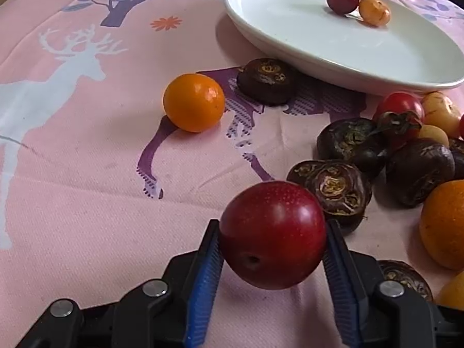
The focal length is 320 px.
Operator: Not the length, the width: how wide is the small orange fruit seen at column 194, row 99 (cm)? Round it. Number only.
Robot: 4
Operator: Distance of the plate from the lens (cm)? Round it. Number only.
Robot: 33
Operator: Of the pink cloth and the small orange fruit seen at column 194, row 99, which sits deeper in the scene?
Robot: small orange fruit
